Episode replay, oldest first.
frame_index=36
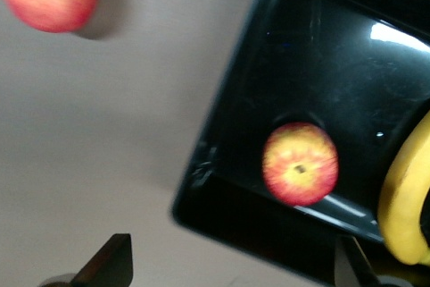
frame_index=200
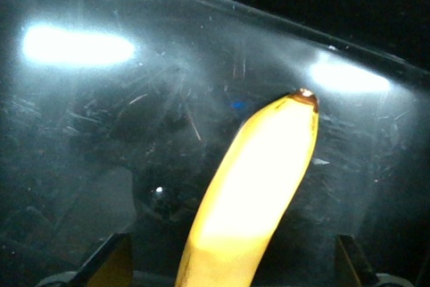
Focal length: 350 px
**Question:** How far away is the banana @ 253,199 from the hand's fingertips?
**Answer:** The separation between the fingertips and the banana @ 253,199 measures 0.034 m.

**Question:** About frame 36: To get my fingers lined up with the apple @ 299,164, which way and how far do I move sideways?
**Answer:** Seen from the wrist camera, the apple @ 299,164 is offset from the fingertips by 0.048 m to the right.

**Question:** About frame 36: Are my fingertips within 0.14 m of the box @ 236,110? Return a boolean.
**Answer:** false

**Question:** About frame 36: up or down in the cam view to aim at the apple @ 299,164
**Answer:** To face the apple @ 299,164 head-on, the arm should shift in its camera frame up.

